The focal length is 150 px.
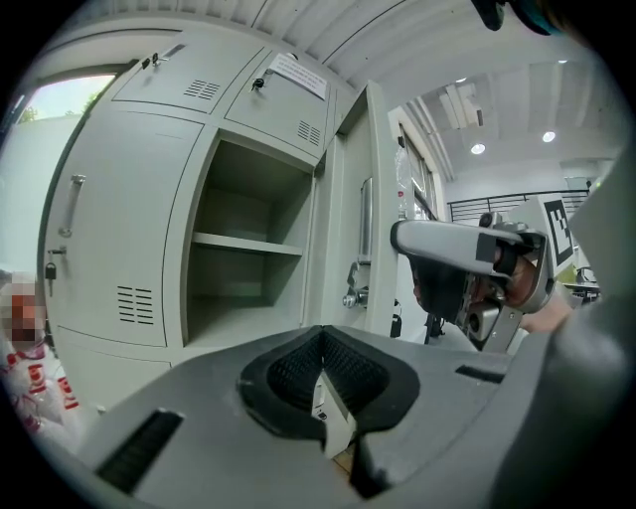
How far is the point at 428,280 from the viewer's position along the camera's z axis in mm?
124

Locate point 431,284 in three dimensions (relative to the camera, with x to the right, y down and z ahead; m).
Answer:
(0.108, 0.030, 0.123)

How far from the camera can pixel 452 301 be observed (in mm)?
115

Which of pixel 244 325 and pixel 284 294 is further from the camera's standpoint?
pixel 284 294

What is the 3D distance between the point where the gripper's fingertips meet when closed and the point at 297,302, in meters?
0.304

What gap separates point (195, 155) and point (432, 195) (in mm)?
6445

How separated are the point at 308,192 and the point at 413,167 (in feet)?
15.644

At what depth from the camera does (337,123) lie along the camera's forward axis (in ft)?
1.360

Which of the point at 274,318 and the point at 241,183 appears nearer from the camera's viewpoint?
the point at 274,318

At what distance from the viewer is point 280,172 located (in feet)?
1.293

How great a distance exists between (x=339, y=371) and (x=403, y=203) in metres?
0.788

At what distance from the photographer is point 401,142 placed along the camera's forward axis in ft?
6.103

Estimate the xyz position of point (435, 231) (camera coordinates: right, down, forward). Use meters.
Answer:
(0.079, -0.015, 0.087)

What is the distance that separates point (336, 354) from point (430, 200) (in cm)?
597.3

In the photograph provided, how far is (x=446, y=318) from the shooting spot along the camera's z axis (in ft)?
0.406

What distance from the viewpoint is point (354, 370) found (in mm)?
72

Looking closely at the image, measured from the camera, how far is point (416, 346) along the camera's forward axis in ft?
0.222

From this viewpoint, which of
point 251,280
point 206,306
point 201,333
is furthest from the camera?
point 251,280

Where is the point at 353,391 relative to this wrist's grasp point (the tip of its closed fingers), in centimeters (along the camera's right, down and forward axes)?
(1.3, 2.9, -4.0)

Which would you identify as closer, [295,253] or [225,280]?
[295,253]

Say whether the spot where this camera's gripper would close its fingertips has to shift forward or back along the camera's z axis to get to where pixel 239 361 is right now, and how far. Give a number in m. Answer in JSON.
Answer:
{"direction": "back", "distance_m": 0.052}

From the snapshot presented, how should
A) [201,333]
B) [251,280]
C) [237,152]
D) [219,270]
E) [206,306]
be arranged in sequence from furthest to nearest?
[251,280] > [219,270] > [206,306] > [237,152] > [201,333]

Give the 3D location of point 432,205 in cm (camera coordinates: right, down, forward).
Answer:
(395.3, -168.0, 436.5)

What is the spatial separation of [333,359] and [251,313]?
0.418m

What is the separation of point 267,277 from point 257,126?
51.8cm

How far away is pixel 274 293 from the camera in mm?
529

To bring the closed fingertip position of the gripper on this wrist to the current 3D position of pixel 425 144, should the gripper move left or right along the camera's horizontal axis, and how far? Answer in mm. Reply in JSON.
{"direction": "right", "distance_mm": 3358}
